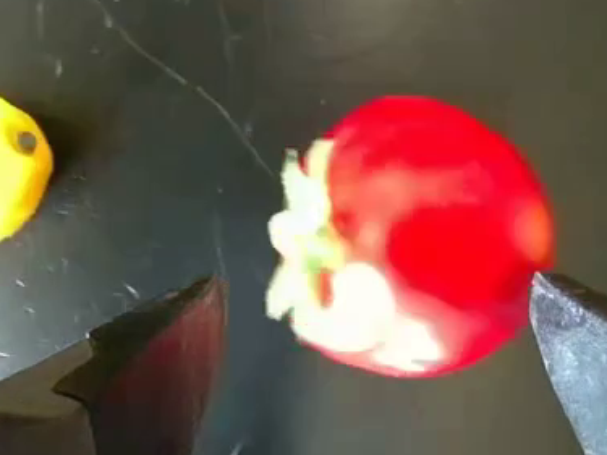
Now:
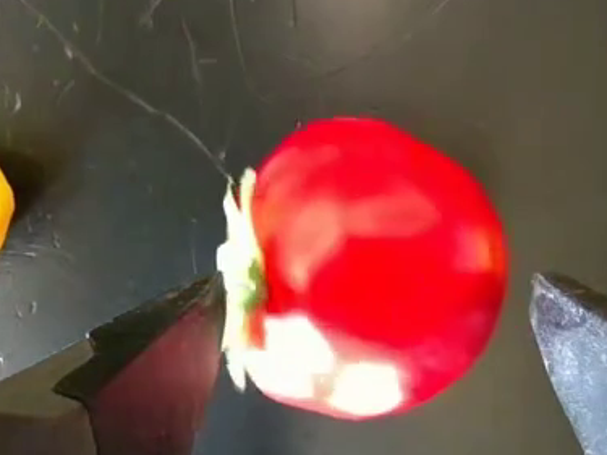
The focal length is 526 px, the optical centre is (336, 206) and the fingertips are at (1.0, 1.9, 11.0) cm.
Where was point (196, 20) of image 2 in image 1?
out of view
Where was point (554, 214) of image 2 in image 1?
[565, 204]
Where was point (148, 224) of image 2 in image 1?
[174, 192]
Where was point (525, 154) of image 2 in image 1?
[540, 144]
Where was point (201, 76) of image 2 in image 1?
[232, 52]
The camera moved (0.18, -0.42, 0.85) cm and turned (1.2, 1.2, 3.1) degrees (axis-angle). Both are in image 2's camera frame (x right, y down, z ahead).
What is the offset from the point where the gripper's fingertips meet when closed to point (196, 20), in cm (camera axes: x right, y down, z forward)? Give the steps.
In image 1: out of view, so can't triangulate
Estimated depth ≈ 15.1 cm
Right of the camera = (x − centre x) × depth / focal length = (196 − 336) × 15.1 / 526 = -4.0 cm
Down from the camera = (y − centre y) × depth / focal length = (20 − 206) × 15.1 / 526 = -5.3 cm
From the fingertips = (right, down, depth) − fingertips = (-4.0, -5.3, 15.1) − (1.0, 1.9, 11.0) = (-5.0, -7.2, 4.1) cm
If I closed now, would that point be between the fingertips? no
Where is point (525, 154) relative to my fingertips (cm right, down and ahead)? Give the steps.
In image 1: (540, 144)
Lens distortion: small
Without the rotation = (540, 144) rotated by (-1.2, -1.2, -3.1) degrees = (524, 145)
Shift in y = 145 − 154 = -9 px, too small to triangulate
Estimated depth ≈ 16.1 cm
Right of the camera = (x − centre x) × depth / focal length = (525 − 336) × 16.1 / 526 = 5.8 cm
Down from the camera = (y − centre y) × depth / focal length = (154 − 206) × 16.1 / 526 = -1.6 cm
From the fingertips = (right, down, depth) − fingertips = (5.8, -1.6, 16.1) − (1.0, 1.9, 11.0) = (4.8, -3.5, 5.1) cm
If I closed now, would that point be between the fingertips? no
